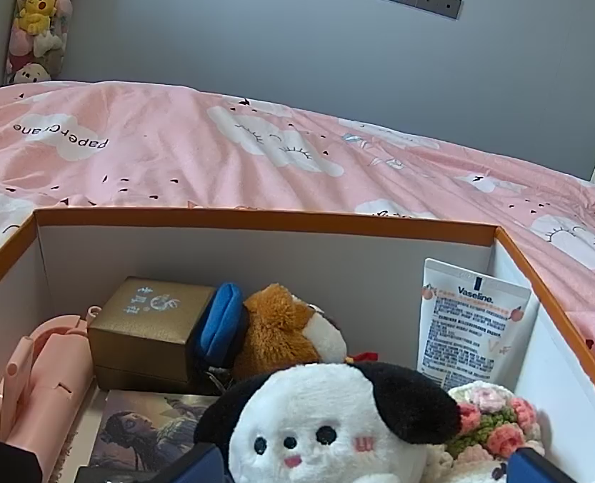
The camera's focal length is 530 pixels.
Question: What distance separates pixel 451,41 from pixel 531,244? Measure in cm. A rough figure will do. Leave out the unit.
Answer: 157

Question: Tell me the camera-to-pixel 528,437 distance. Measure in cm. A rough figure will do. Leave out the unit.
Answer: 23

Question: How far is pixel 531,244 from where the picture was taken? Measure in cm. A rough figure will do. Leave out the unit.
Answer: 70

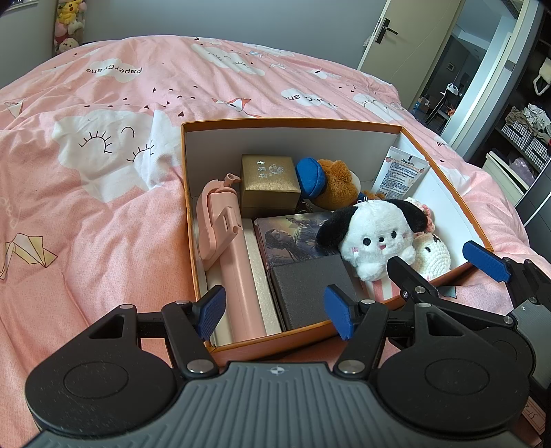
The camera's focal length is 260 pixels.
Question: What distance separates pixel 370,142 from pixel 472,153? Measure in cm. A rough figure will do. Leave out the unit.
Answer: 203

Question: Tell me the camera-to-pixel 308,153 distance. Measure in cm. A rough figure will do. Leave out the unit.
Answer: 32

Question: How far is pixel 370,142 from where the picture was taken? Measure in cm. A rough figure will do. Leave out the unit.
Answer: 33

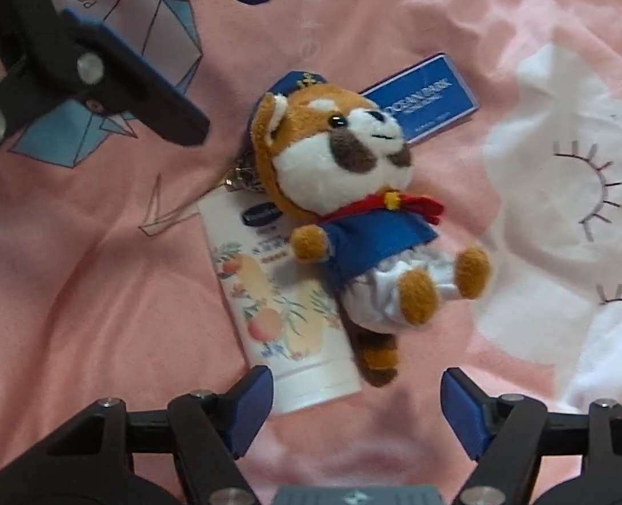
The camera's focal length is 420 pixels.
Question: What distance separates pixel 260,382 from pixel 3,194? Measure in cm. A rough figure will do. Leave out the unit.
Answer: 13

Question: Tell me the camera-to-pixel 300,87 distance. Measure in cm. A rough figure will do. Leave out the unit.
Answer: 19

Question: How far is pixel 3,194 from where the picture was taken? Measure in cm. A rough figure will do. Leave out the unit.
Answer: 14

